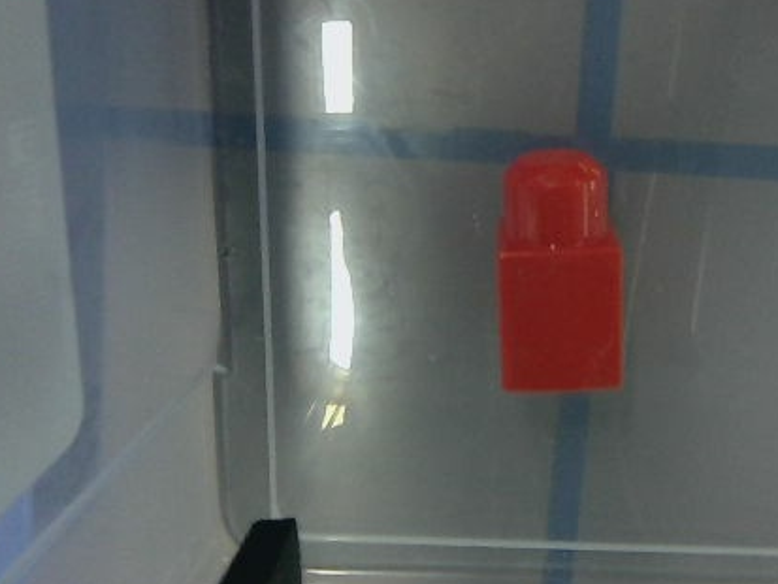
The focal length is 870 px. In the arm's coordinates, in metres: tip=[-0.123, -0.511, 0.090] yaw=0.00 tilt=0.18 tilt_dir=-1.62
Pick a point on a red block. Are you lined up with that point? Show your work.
Red block: at (560, 274)
Spot straight below the gripper: (543, 365)
Offset right in the picture ≈ 0.004 m
Offset up in the picture ≈ 0.024 m
Picture right, in the arm's axes = (cos(yaw), sin(yaw)) = (cos(0.00), sin(0.00)) = (1.000, 0.000)
Picture up, in the arm's axes = (-sin(yaw), cos(yaw)) = (0.000, 1.000)
Move = offset right × picture right + offset up × picture up = 0.004 × (1.000, 0.000) + 0.024 × (0.000, 1.000) = (0.004, 0.024) m
Target = tip + move = (-0.123, -0.511) + (0.004, 0.024) = (-0.119, -0.487) m
Distance to move = √(0.004² + 0.024²) = 0.024 m
Lined up (within 0.02 m)? 0.024 ≥ 0.02, so no
